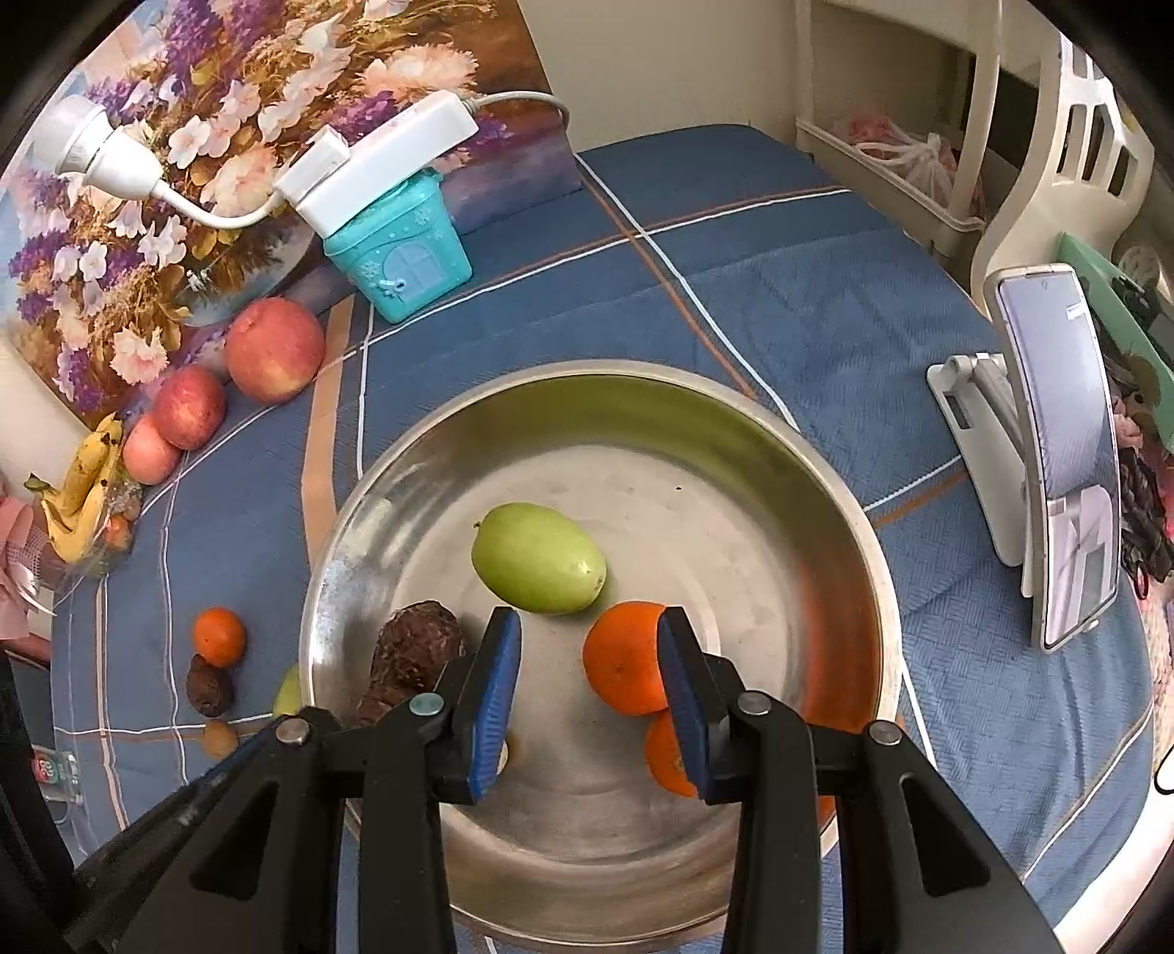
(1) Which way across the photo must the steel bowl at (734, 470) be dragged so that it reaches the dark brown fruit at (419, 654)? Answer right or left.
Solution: left
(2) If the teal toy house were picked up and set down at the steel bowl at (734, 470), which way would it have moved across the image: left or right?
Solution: right
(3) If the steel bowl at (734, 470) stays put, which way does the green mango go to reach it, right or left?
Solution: right
